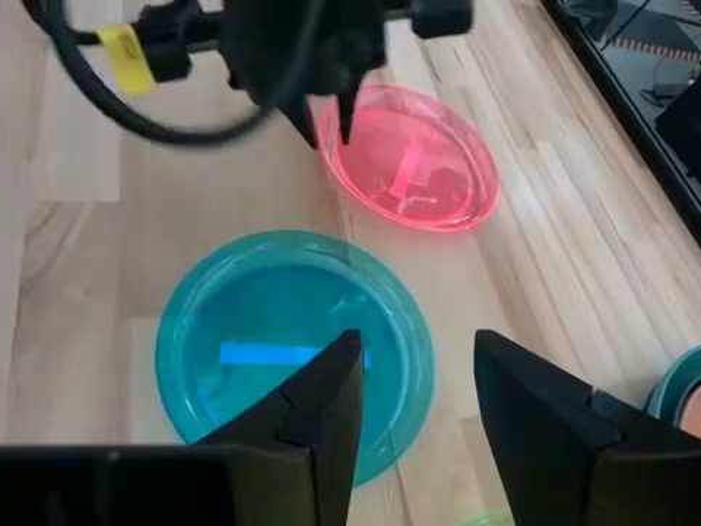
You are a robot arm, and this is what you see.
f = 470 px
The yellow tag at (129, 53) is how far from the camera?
247 mm
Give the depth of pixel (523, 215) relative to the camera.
401 mm
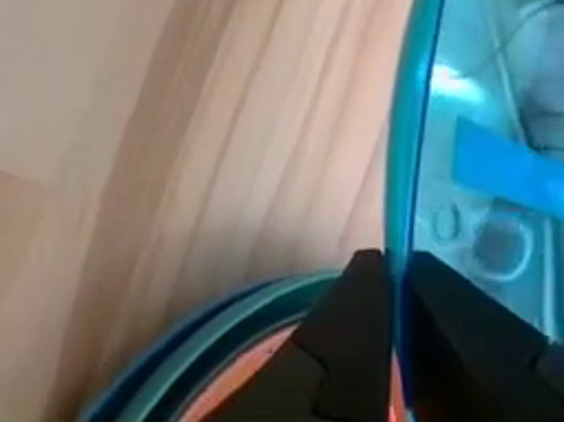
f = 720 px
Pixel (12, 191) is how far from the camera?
256 mm
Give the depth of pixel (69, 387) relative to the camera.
288 mm
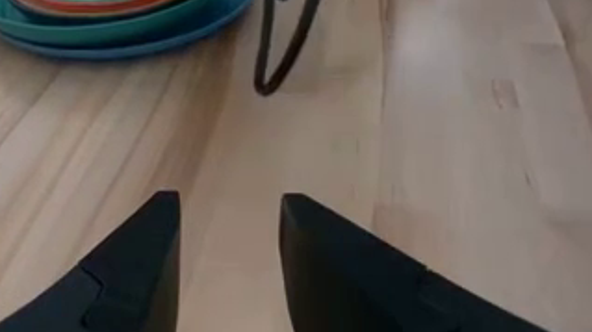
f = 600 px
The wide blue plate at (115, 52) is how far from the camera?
460 mm
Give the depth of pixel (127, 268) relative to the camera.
73 mm
